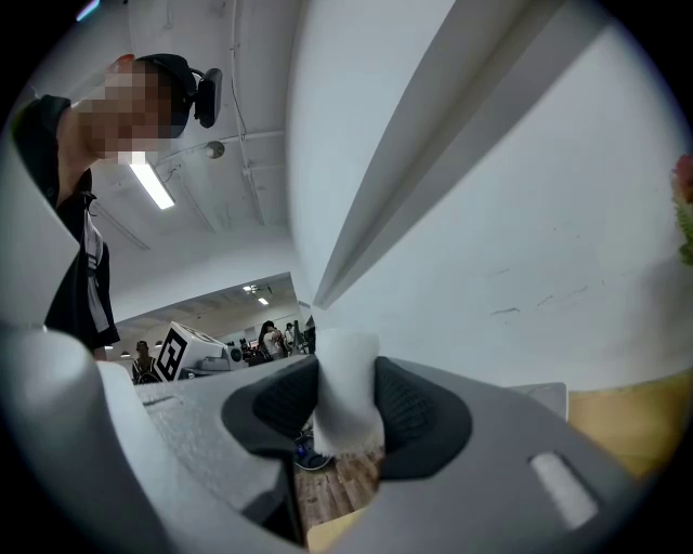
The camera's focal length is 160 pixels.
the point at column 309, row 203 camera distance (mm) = 1202
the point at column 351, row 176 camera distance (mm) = 544
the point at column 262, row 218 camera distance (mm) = 2735
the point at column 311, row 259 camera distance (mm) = 1648
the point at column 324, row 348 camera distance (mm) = 104
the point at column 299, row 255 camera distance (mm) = 2565
